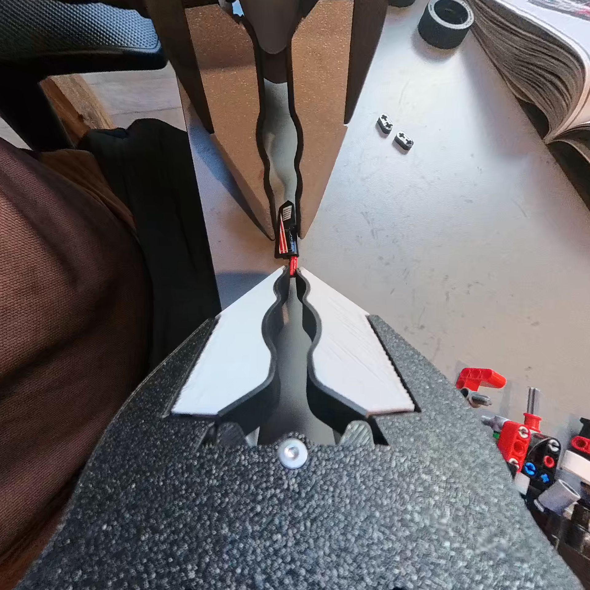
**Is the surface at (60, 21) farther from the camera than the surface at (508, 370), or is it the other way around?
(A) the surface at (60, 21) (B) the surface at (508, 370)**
(A)

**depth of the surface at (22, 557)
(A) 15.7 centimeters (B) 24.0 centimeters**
(A)

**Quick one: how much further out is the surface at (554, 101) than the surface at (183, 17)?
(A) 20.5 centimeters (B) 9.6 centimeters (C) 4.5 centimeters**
(B)

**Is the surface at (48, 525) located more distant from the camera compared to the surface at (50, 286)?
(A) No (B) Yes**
(B)

